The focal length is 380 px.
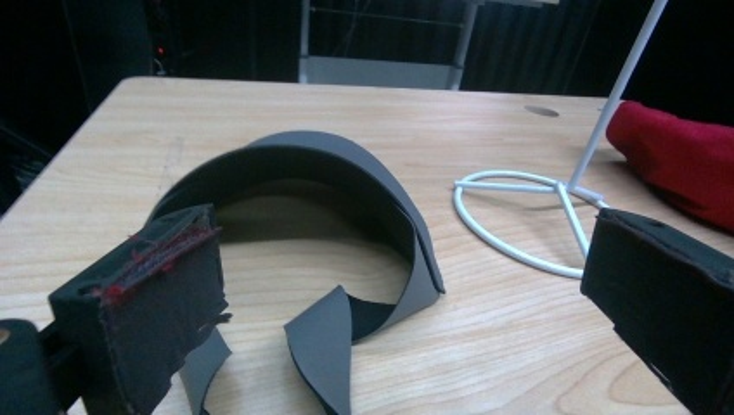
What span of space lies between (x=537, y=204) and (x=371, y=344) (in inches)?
7.84

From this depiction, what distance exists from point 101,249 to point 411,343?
0.173 meters

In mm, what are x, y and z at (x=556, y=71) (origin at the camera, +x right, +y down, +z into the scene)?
(1232, -890, 2432)

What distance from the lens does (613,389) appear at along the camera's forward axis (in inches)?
6.58

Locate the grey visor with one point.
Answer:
[347, 197]

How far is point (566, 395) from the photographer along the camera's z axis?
16.2cm

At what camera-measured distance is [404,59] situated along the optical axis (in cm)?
211.3

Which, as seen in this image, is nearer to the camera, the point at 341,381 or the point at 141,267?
the point at 141,267

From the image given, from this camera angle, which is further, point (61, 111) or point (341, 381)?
point (61, 111)

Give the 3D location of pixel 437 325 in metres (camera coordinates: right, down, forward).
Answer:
(0.035, 0.059, 0.187)

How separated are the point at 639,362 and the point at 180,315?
8.22 inches

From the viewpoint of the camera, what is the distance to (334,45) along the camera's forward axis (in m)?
1.962

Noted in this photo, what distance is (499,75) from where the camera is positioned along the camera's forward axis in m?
2.419

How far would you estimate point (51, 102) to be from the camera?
1158 mm

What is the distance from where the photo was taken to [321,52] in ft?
6.448

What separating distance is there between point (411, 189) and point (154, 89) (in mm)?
337

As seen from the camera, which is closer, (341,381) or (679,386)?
(679,386)

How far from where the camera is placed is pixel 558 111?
0.557 m
